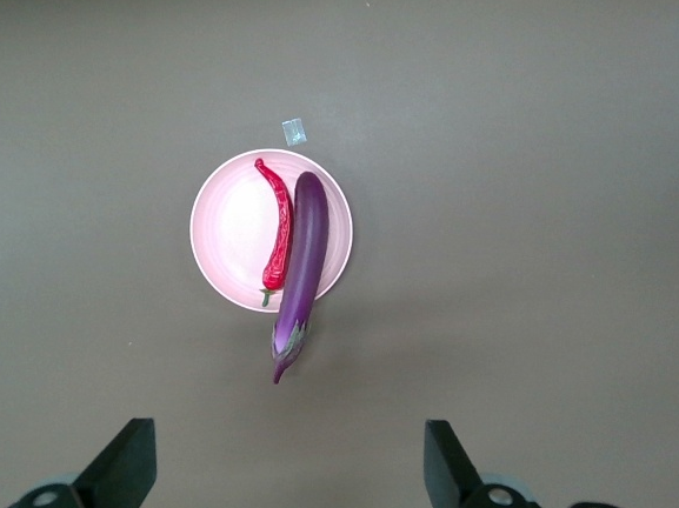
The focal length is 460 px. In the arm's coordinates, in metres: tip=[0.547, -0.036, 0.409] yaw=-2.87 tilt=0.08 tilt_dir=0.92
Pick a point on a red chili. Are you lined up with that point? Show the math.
Red chili: pixel (273, 276)
Going straight down, the gripper lands at: (332, 264)
Offset right in the image: about -0.070 m
Offset up in the image: about -0.013 m
Image right, in the arm's axes = (cos(yaw), sin(yaw)) = (cos(-2.87), sin(-2.87)) = (-0.963, -0.268)
Image up, in the arm's axes = (-sin(yaw), cos(yaw)) = (0.268, -0.963)
Move = offset right * image right + offset up * image up = -0.070 * (-0.963, -0.268) + (-0.013) * (0.268, -0.963) = (0.064, 0.031) m
New position = tip + move = (0.547, -0.036) + (0.064, 0.031) = (0.611, -0.005) m
Length of the move = sqrt(0.064^2 + 0.031^2) = 0.071 m
Lined up (within 0.02 m)? 0.071 >= 0.02, so no
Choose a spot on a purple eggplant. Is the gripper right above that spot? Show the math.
Purple eggplant: pixel (310, 208)
Going straight down, the gripper lands at: (332, 264)
Offset right in the image: about -0.022 m
Offset up in the image: about 0.069 m
Image right, in the arm's axes = (cos(yaw), sin(yaw)) = (cos(-2.87), sin(-2.87)) = (-0.963, -0.268)
Image up, in the arm's axes = (-sin(yaw), cos(yaw)) = (0.268, -0.963)
Move = offset right * image right + offset up * image up = -0.022 * (-0.963, -0.268) + 0.069 * (0.268, -0.963) = (0.040, -0.061) m
New position = tip + move = (0.547, -0.036) + (0.040, -0.061) = (0.587, -0.097) m
Length of the move = sqrt(0.040^2 + (-0.061)^2) = 0.073 m
Lined up (within 0.02 m)? 0.073 >= 0.02, so no
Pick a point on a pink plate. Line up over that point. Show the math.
Pink plate: pixel (234, 214)
Going straight down, the gripper lands at: (332, 264)
Offset right in the image: about -0.122 m
Offset up in the image: about 0.062 m
Image right, in the arm's axes = (cos(yaw), sin(yaw)) = (cos(-2.87), sin(-2.87)) = (-0.963, -0.268)
Image up, in the arm's axes = (-sin(yaw), cos(yaw)) = (0.268, -0.963)
Move = offset right * image right + offset up * image up = -0.122 * (-0.963, -0.268) + 0.062 * (0.268, -0.963) = (0.134, -0.027) m
New position = tip + move = (0.547, -0.036) + (0.134, -0.027) = (0.681, -0.063) m
Length of the move = sqrt(0.134^2 + (-0.027)^2) = 0.137 m
Lined up already (within 0.02 m)? 0.137 >= 0.02, so no
